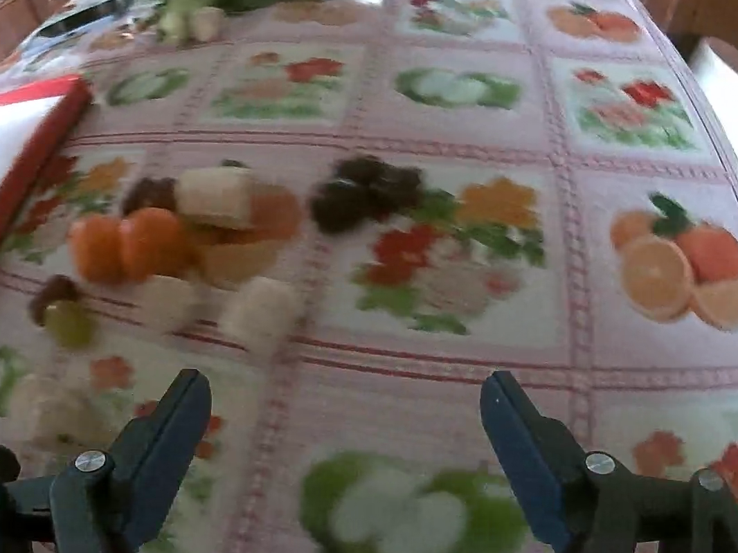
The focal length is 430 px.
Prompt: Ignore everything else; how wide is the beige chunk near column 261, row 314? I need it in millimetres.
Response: About 27 millimetres

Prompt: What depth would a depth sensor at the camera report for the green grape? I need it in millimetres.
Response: About 173 millimetres

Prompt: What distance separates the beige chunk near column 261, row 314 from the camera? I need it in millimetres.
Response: About 160 millimetres

